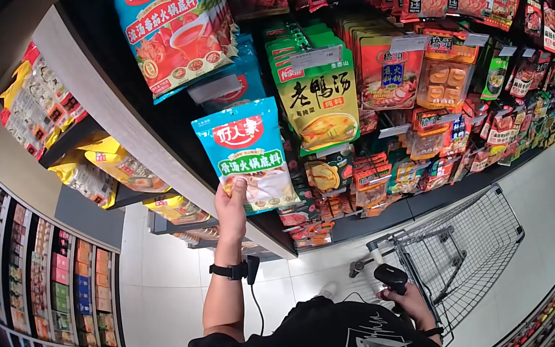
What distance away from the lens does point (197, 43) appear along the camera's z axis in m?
0.283

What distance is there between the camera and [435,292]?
2.795 feet

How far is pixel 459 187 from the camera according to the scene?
134.6 cm

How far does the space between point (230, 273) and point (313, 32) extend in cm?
61.5

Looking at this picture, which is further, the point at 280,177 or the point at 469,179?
the point at 469,179

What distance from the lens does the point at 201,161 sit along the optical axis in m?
0.521

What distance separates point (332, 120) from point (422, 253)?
101.4cm

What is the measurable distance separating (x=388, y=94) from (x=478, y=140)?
0.939 metres

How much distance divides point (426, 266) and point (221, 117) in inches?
49.12

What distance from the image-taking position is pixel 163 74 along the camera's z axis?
0.305 metres

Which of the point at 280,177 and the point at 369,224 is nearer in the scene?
the point at 280,177

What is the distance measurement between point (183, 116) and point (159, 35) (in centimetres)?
19.5

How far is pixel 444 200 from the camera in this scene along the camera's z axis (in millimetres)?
1378

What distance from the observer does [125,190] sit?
600mm

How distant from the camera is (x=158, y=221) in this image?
0.871 metres

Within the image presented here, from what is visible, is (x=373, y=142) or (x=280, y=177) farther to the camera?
(x=373, y=142)

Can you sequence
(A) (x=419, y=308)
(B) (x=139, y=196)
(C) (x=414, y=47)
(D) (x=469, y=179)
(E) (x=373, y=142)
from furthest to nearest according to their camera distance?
(D) (x=469, y=179)
(E) (x=373, y=142)
(B) (x=139, y=196)
(A) (x=419, y=308)
(C) (x=414, y=47)

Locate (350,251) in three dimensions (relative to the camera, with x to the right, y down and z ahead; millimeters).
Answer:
(541, 596, 1535)

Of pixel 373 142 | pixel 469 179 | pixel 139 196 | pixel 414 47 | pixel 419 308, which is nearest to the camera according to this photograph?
pixel 414 47

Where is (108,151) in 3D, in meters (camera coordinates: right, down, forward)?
(-0.373, -0.043, 0.379)

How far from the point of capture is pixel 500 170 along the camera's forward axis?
1.289 m

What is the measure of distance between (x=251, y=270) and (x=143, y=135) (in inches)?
14.76

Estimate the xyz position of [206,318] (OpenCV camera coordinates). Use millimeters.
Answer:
(-169, 331, 409)
